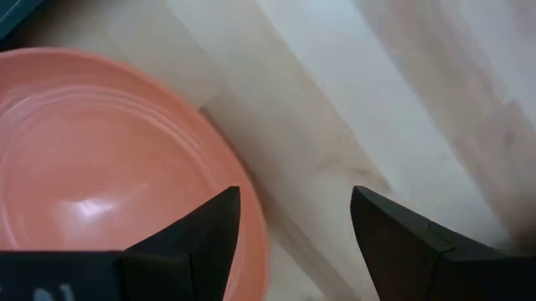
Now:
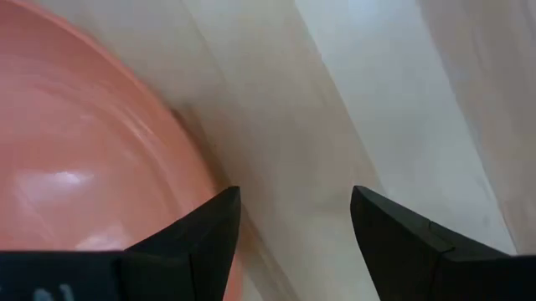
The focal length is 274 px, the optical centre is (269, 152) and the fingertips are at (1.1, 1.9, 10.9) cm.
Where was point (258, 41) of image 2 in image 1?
[247, 51]
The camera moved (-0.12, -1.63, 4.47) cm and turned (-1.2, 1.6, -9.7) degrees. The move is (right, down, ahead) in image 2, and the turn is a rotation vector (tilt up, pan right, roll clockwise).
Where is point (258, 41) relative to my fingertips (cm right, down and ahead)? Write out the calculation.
In image 1: (247, 51)
Lens distortion: small
With the camera's turn undone = (247, 51) rotated by (1.2, -1.6, 9.7) degrees = (257, 41)
Parallax in x = 257 - 258 = -1 px, too small to triangulate
Depth by eye ≈ 12.9 cm
Right of the camera = (x - centre x) * depth / focal length = (258 - 269) * 12.9 / 274 = -0.5 cm
Down from the camera = (y - centre y) * depth / focal length = (41 - 152) * 12.9 / 274 = -5.2 cm
From the fingertips = (right, down, depth) - fingertips = (-0.5, -5.2, 12.9) - (1.1, 1.9, 10.9) = (-1.6, -7.1, 2.0) cm
Between the fingers? no
